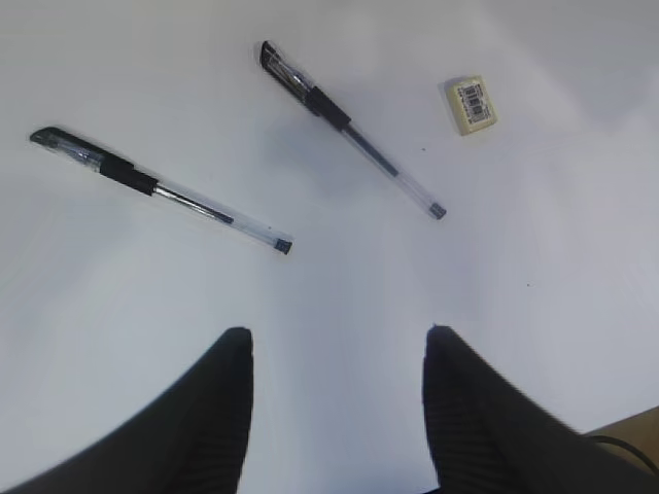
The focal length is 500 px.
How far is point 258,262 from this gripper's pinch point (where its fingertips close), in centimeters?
18.3

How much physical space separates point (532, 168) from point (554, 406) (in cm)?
15.6

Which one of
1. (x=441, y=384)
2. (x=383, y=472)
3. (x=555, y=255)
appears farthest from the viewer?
(x=555, y=255)

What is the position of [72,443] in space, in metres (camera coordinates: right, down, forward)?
(-0.137, 0.113, 0.272)

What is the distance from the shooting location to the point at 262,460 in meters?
0.291

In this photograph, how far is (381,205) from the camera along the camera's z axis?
0.316 m

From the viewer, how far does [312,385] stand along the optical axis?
0.984ft

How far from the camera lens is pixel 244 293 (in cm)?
29.5

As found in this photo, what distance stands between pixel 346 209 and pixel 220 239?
0.254 feet

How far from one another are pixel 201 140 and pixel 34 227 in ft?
0.328

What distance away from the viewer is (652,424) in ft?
1.158

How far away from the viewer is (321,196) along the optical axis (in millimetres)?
308

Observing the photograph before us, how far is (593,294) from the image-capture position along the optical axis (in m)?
0.344

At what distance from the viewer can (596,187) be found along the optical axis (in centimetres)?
34.9

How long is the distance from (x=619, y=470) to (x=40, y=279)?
283 millimetres

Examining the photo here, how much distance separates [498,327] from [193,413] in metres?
0.281

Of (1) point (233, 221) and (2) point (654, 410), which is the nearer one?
(1) point (233, 221)

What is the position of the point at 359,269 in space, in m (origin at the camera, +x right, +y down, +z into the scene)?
(0.018, 0.024, 0.310)

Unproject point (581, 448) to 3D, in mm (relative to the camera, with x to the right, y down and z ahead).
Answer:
(35, 30, 71)

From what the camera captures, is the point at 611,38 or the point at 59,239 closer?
the point at 59,239

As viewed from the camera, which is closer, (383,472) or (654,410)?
(383,472)

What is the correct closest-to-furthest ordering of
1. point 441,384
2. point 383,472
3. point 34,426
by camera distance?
point 441,384 → point 34,426 → point 383,472

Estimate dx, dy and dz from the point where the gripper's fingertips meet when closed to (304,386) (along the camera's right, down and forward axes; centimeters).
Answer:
(-1.8, 6.0, 17.8)

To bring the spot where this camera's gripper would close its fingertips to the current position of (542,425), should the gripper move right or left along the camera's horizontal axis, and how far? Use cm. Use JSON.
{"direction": "right", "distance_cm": 3.0}

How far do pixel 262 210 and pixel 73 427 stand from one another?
154mm

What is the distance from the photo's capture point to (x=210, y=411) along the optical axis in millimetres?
84

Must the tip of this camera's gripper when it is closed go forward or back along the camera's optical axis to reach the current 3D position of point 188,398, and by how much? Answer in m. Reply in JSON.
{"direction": "back", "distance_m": 0.035}
